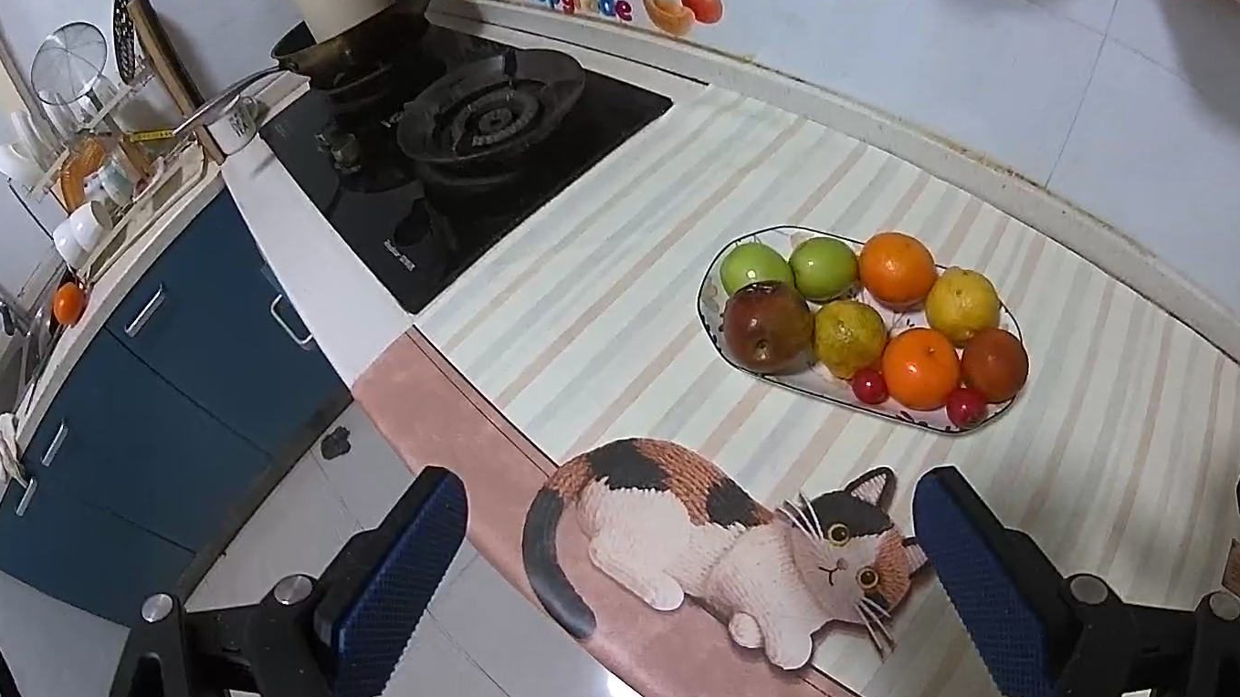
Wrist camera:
From the image, the width of the dark red apple at (766, 317) is estimated at 0.06 metres.
The distance between the lens and the patterned oval plate at (817, 382) is 0.41 metres.
The direct distance between the black stove at (426, 151) and the patterned oval plate at (817, 382) works out to 0.51 metres.
Of the dark red apple at (766, 317) and the black stove at (426, 151), the one sitting further away is the black stove.
